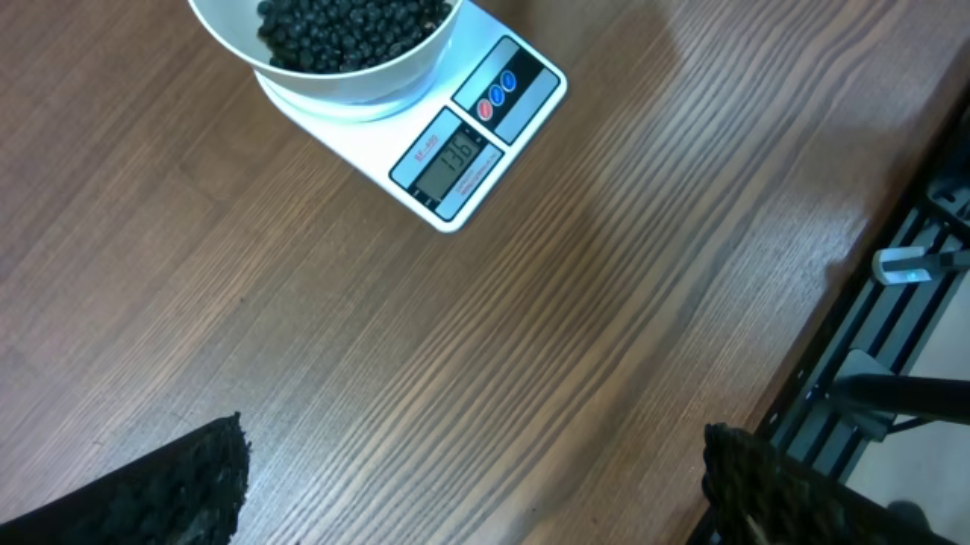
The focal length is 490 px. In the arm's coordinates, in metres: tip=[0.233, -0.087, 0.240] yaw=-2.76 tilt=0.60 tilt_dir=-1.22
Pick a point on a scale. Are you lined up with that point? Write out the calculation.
Scale: at (435, 138)
Spot straight below the gripper: (476, 375)
Gap right in the picture ≈ -0.031 m
Gap up in the picture ≈ 0.163 m
Picture right, in the arm's axes = (cos(yaw), sin(yaw)) = (cos(-2.76), sin(-2.76)) = (-0.928, -0.372)
Picture up, in the arm's axes = (-sin(yaw), cos(yaw)) = (0.372, -0.928)
Move = gap right · picture right + gap up · picture up = -0.031 · (-0.928, -0.372) + 0.163 · (0.372, -0.928) = (0.089, -0.140) m
New position = tip + move = (0.233, -0.087) + (0.089, -0.140) = (0.322, -0.227) m
Distance to move = √(0.089² + (-0.140)²) = 0.166 m
Lined up (within 0.02 m)? 0.166 ≥ 0.02, so no
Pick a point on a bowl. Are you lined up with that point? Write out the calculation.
Bowl: at (341, 88)
Spot straight below the gripper: (476, 375)
Gap right in the picture ≈ -0.079 m
Gap up in the picture ≈ 0.163 m
Picture right, in the arm's axes = (cos(yaw), sin(yaw)) = (cos(-2.76), sin(-2.76)) = (-0.928, -0.372)
Picture up, in the arm's axes = (-sin(yaw), cos(yaw)) = (0.372, -0.928)
Move = gap right · picture right + gap up · picture up = -0.079 · (-0.928, -0.372) + 0.163 · (0.372, -0.928) = (0.134, -0.122) m
New position = tip + move = (0.233, -0.087) + (0.134, -0.122) = (0.367, -0.209) m
Distance to move = √(0.134² + (-0.122)²) = 0.181 m
Lined up (within 0.02 m)? 0.181 ≥ 0.02, so no
